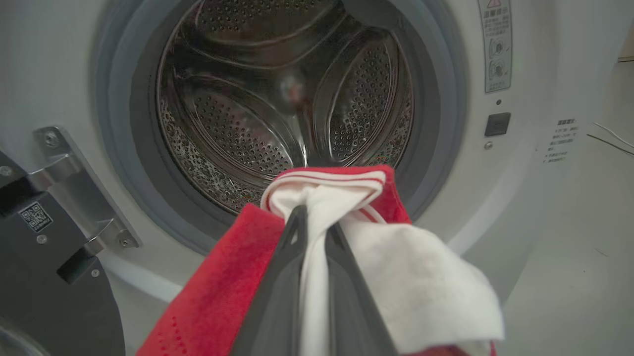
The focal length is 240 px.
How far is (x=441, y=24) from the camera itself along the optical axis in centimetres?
16.1

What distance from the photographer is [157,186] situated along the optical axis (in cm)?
23.3

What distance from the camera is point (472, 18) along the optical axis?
0.521 ft

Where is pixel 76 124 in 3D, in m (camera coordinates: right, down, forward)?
(-0.198, -0.054, 0.188)

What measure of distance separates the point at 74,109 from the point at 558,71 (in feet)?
1.235

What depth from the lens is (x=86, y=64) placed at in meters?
0.168

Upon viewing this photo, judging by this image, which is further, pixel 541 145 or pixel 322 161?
pixel 322 161

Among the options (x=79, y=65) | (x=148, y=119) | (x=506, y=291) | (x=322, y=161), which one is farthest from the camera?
(x=322, y=161)

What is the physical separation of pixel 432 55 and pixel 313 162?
0.437 meters

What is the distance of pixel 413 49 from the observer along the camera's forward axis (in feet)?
0.626

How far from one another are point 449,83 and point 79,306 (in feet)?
1.156

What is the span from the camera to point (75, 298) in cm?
19.1

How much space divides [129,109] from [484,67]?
281 mm

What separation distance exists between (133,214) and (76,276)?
6.7cm

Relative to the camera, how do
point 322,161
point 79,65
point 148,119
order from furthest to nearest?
point 322,161 > point 148,119 > point 79,65

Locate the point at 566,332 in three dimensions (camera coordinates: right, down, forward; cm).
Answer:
(60.9, 34.6, 54.9)

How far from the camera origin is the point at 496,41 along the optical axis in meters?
0.165

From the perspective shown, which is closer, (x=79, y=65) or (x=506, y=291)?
(x=79, y=65)

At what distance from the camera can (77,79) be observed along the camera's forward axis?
171mm

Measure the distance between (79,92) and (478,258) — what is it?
1.361ft

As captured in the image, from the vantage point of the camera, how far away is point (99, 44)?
16.2 centimetres

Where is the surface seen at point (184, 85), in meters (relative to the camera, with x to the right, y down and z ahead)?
(-0.272, -0.215, 0.486)

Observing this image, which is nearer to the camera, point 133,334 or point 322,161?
point 133,334
